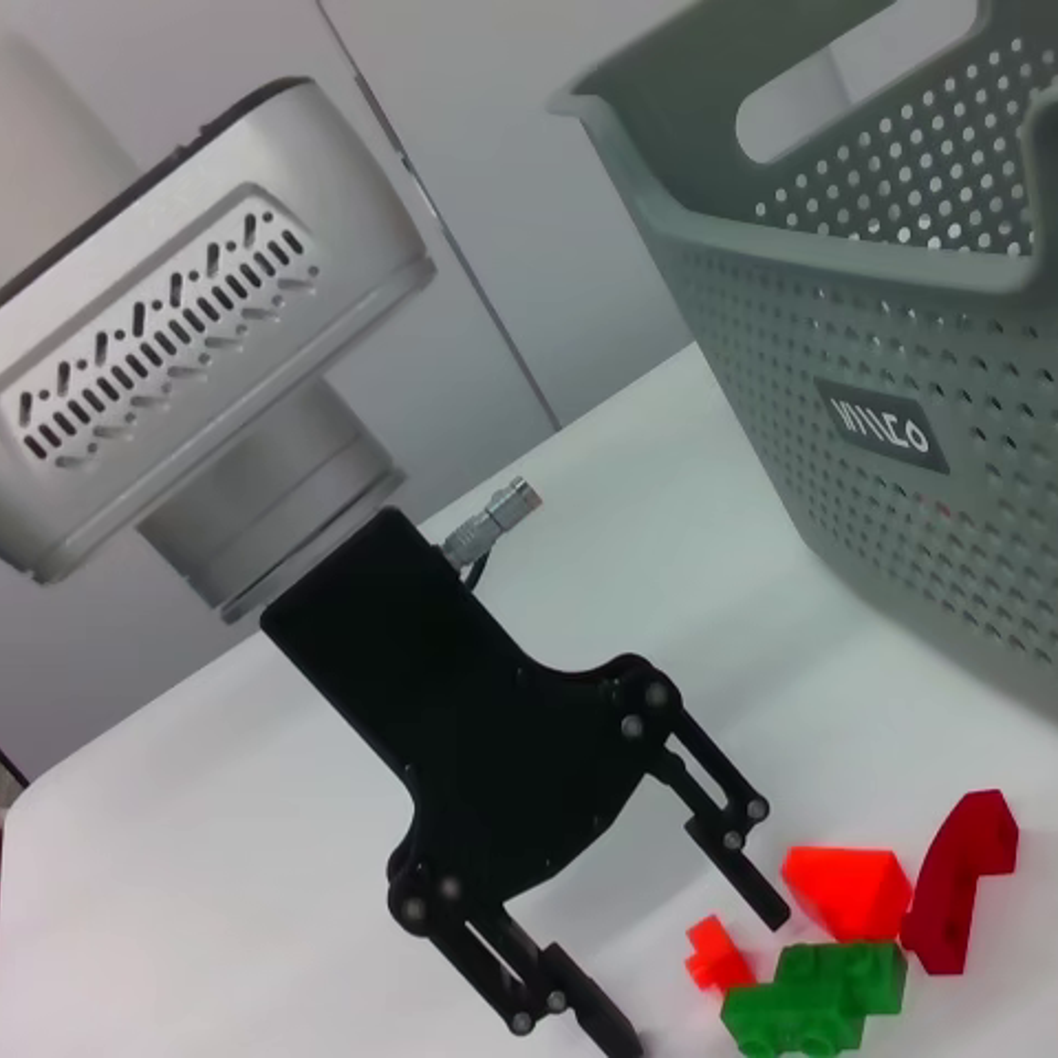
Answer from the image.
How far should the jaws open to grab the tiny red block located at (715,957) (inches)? 0.6 inches
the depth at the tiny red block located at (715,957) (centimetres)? 35.7 centimetres
